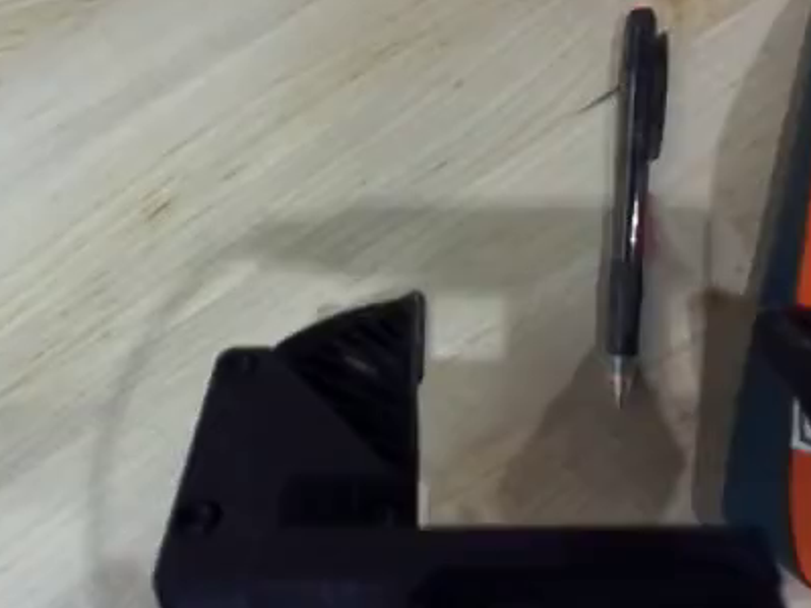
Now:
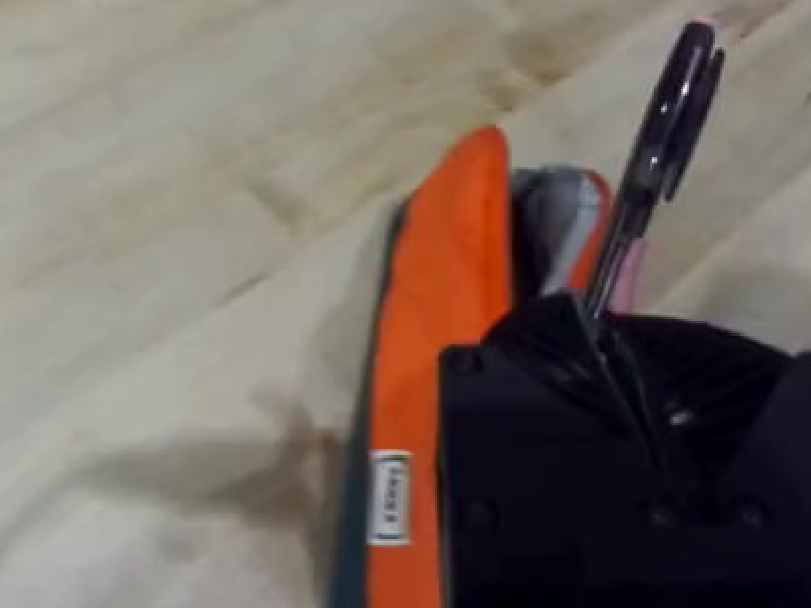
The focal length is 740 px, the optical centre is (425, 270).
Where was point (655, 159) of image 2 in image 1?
moved
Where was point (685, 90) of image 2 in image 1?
moved
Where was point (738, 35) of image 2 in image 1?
out of view
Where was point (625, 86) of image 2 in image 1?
out of view
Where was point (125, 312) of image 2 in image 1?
[466, 118]
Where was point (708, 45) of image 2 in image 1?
moved
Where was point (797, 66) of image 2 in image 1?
out of view
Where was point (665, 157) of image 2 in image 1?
moved
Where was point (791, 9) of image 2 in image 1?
out of view
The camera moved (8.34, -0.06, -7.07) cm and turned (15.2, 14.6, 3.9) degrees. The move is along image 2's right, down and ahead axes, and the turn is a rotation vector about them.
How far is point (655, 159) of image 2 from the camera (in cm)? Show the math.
Same point in image 1: it moved, so can't triangulate
Depth by eye ~ 20.3 cm
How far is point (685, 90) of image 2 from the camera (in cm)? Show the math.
Same point in image 1: it moved, so can't triangulate
Depth by eye ~ 20.5 cm
